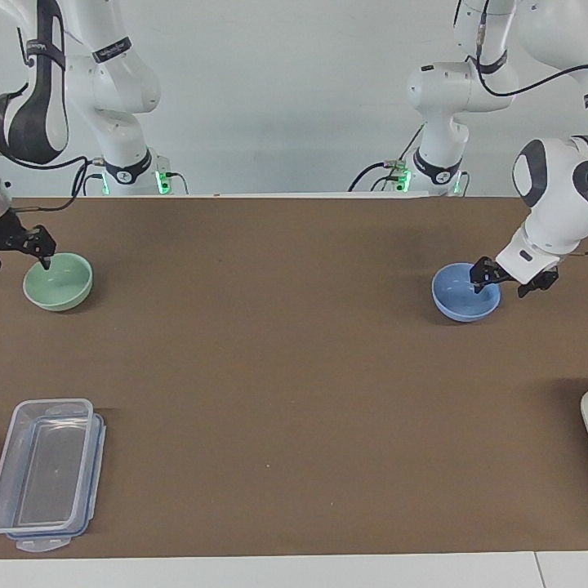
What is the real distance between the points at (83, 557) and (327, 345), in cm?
55.3
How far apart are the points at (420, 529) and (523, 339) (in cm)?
44.4
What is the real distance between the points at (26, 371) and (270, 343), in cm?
47.2
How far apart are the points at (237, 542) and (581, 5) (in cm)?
96.8
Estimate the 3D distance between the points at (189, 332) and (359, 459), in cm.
41.3
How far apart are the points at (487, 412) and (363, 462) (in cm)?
25.6
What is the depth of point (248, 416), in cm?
91.9
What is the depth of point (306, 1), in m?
1.472
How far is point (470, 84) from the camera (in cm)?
111.1
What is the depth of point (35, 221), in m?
1.183
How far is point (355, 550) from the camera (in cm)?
78.8
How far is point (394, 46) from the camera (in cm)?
159.3
